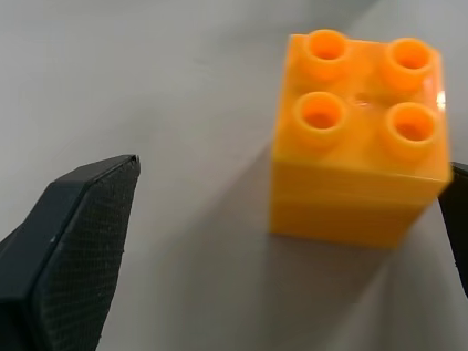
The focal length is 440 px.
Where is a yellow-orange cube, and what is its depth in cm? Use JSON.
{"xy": [362, 137], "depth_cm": 7.8}
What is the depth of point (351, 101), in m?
0.08
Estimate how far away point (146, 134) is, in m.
0.12
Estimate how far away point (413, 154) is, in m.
0.07
